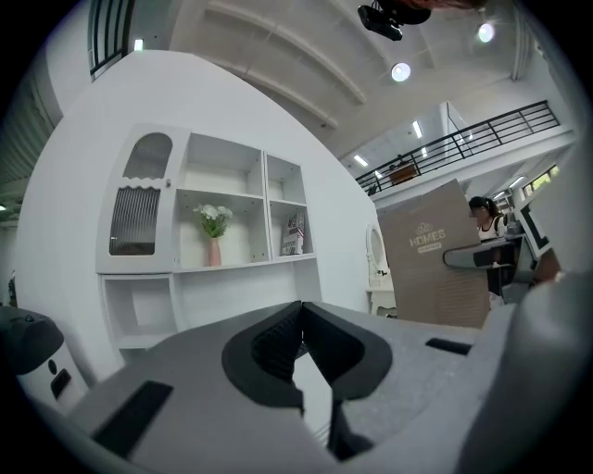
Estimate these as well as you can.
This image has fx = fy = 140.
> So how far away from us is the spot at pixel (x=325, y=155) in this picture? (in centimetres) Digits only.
165
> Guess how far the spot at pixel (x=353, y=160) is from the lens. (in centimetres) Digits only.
462
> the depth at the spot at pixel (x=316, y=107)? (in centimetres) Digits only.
331
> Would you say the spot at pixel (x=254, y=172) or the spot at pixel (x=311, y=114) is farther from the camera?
spot at pixel (x=311, y=114)
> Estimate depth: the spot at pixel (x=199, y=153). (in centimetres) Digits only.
60
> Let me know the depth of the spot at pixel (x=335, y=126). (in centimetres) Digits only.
385
